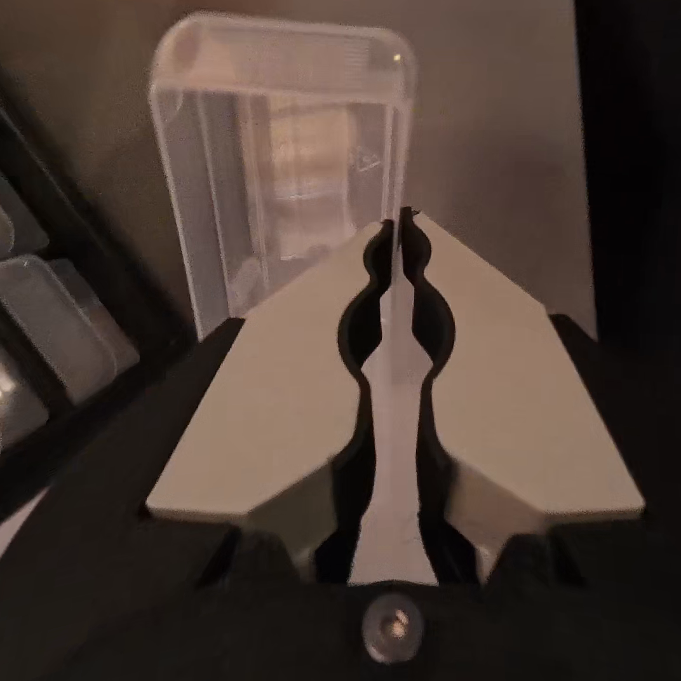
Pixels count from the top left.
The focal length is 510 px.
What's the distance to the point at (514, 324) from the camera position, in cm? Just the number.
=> 9.0
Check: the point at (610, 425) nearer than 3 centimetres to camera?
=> no
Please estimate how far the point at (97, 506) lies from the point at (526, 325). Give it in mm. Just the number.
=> 70
